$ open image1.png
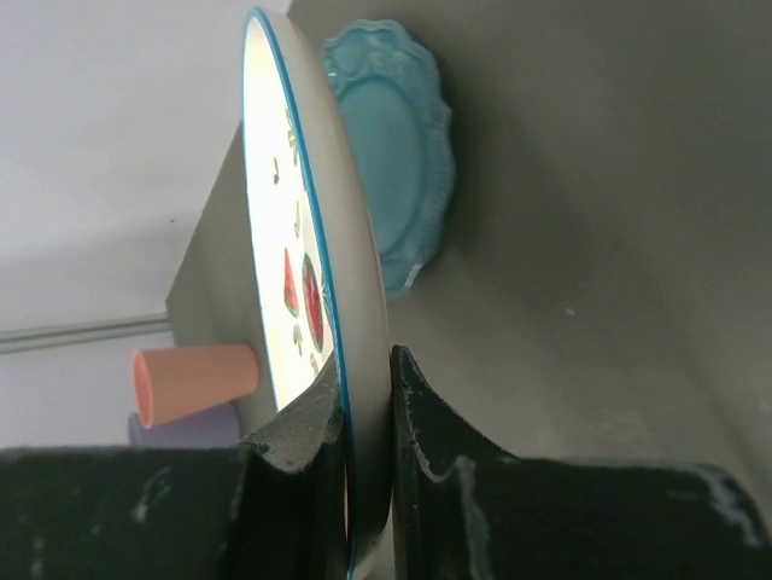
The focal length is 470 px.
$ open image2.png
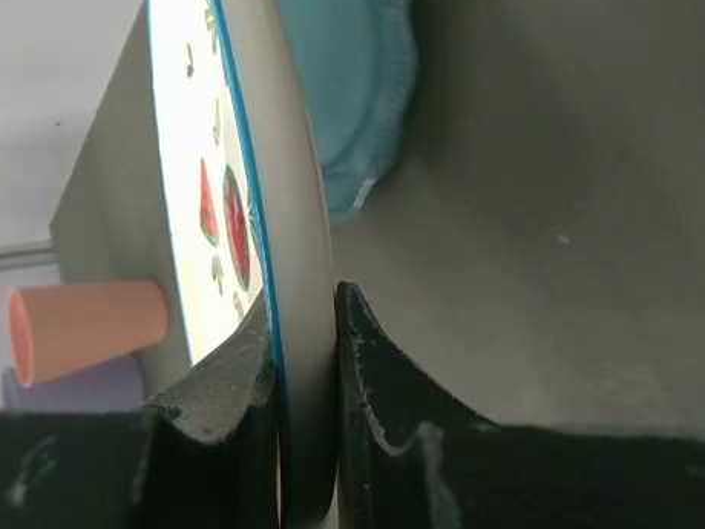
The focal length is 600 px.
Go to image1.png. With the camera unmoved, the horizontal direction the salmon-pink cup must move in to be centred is right.
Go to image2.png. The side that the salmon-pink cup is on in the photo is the left.
